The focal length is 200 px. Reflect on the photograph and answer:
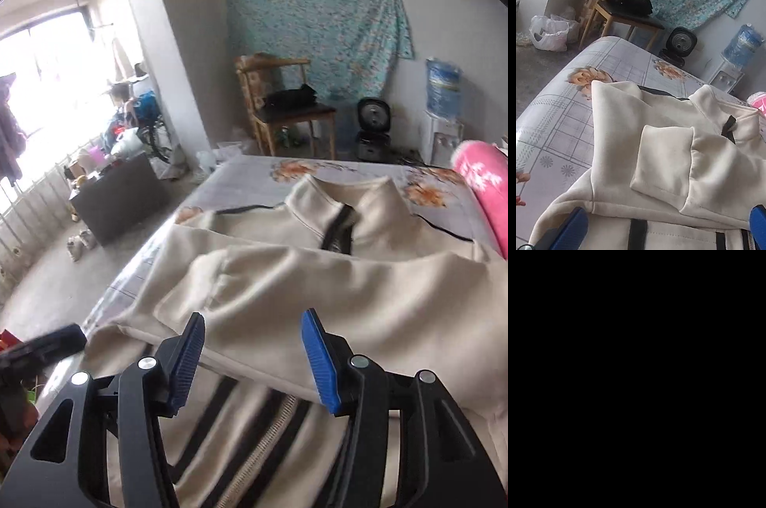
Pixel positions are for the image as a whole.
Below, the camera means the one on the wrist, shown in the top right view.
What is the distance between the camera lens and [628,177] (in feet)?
0.691

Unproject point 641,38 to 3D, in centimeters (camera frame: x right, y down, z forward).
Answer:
(-1.5, -76.1, 166.1)

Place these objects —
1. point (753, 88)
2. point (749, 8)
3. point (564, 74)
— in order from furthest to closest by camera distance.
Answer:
point (753, 88), point (749, 8), point (564, 74)

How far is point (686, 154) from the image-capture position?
243 mm

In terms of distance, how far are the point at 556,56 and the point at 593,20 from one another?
46.4 cm

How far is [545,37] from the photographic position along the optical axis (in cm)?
117.0

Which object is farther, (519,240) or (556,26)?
(556,26)

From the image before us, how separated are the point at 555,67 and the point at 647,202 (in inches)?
46.81

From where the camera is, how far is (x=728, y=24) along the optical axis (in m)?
1.633

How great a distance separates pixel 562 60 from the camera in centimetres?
124.0

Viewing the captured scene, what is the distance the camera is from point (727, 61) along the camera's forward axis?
1.661 m

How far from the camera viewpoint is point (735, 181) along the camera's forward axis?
0.236 metres

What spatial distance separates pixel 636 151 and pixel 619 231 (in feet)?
0.324

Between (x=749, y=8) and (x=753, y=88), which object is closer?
(x=749, y=8)

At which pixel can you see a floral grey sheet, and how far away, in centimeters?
(553, 127), 23.4 centimeters

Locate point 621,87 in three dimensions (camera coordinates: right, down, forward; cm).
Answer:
(-3.2, -6.2, 33.0)

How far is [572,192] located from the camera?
0.167 meters

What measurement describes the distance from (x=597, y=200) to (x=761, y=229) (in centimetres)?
14.2
